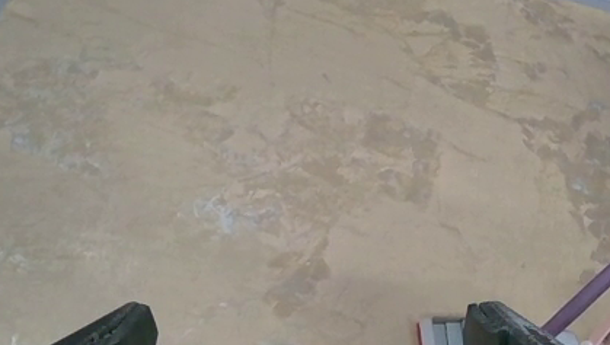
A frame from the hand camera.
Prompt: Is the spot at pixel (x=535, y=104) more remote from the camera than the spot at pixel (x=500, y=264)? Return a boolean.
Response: True

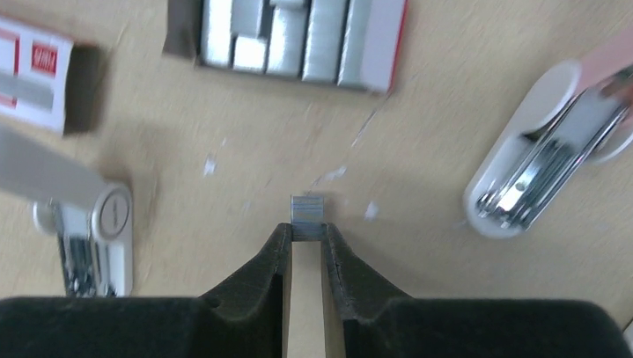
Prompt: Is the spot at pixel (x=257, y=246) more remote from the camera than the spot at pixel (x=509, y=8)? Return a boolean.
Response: True

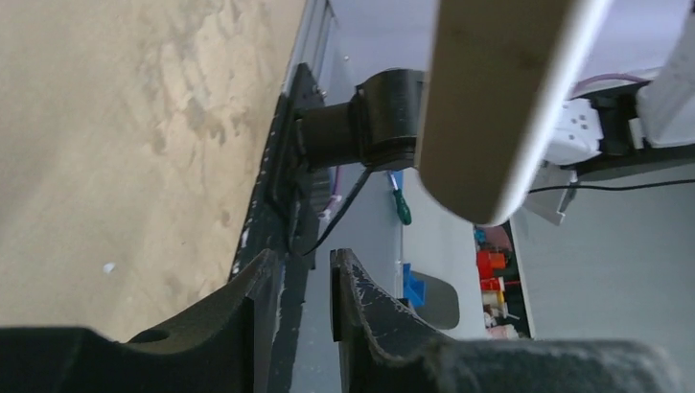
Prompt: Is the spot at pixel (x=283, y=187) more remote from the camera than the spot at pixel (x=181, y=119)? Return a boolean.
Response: True

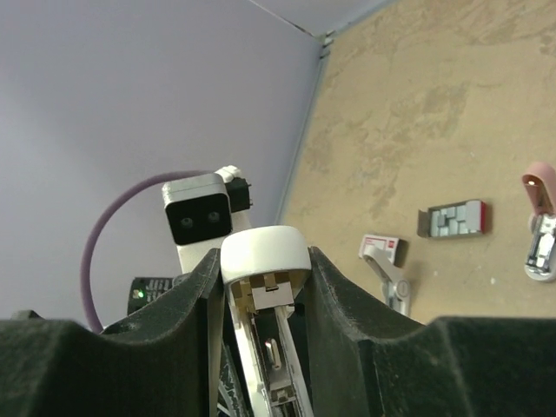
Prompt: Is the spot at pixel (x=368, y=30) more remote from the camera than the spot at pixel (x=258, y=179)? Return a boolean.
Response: False

